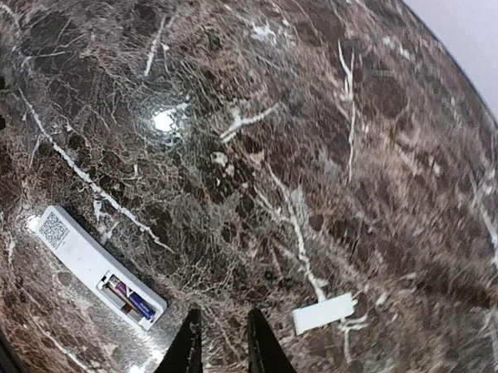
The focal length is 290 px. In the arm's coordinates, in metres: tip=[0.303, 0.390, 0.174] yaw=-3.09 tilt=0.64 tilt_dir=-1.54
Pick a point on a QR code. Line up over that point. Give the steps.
QR code: at (53, 231)
Where the gripper would land: (221, 266)
Gap right in the picture ≈ -0.161 m
Gap up in the picture ≈ 0.027 m
Picture right, in the arm's axes = (cos(yaw), sin(yaw)) = (cos(-3.09), sin(-3.09)) = (-0.999, -0.052)
Picture up, in the arm's axes = (-sin(yaw), cos(yaw)) = (0.052, -0.999)
Move = gap right · picture right + gap up · picture up = -0.161 · (-0.999, -0.052) + 0.027 · (0.052, -0.999) = (0.162, -0.019) m
Target = tip + move = (0.303, 0.390) + (0.162, -0.019) = (0.465, 0.371) m
Distance to move = √(0.162² + (-0.019)²) = 0.163 m
Lined up before the move (within 0.02 m)? 0.163 ≥ 0.02, so no
